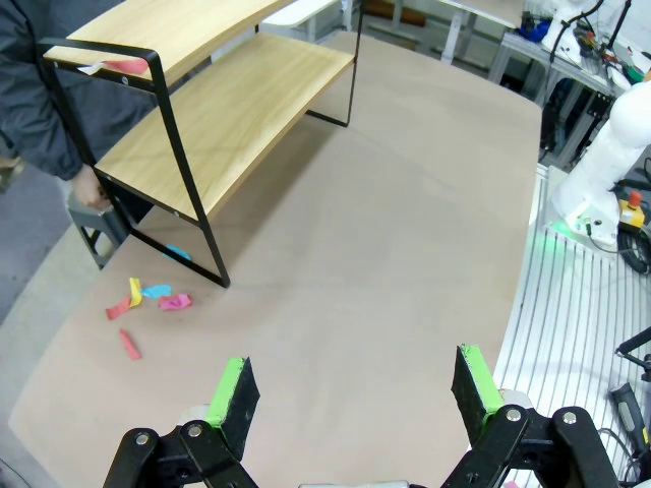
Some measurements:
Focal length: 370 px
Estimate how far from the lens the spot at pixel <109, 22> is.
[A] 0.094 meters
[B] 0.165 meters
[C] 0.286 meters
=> [C] 0.286 meters
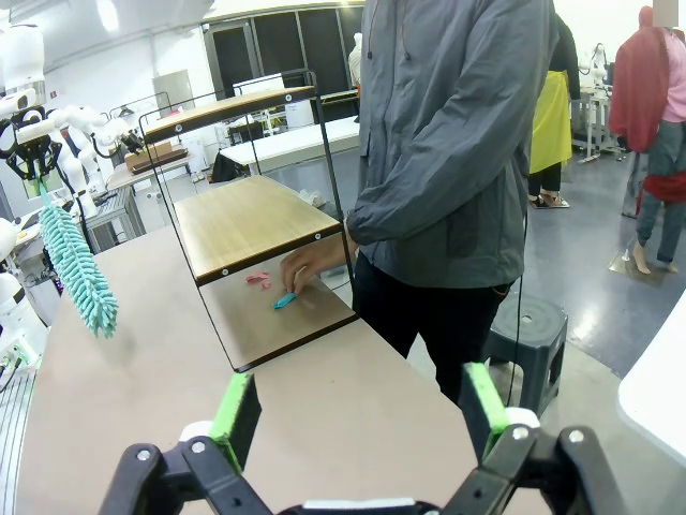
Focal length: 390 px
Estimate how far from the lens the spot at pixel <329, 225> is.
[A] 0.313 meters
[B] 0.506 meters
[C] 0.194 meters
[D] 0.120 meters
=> [B] 0.506 meters
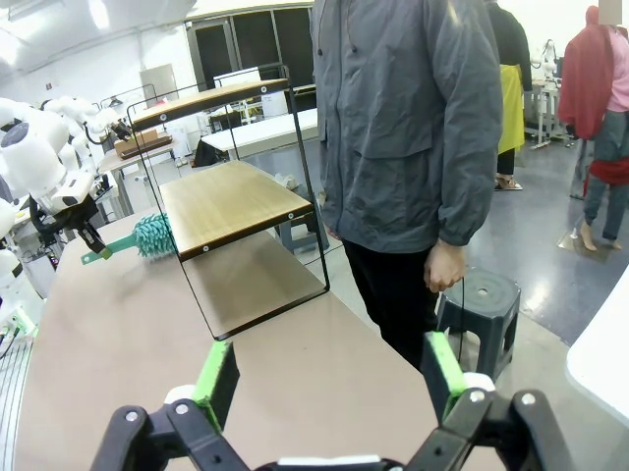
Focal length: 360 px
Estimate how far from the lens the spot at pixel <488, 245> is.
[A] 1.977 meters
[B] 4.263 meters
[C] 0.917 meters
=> [A] 1.977 meters
